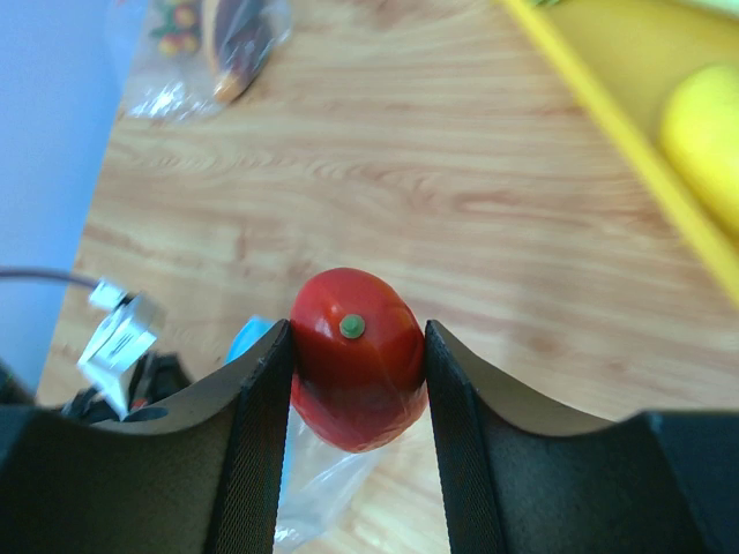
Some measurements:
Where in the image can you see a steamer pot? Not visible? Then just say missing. missing
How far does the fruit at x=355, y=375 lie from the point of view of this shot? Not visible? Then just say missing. approximately 12.8 cm
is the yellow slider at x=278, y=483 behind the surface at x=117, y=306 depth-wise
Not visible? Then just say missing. missing
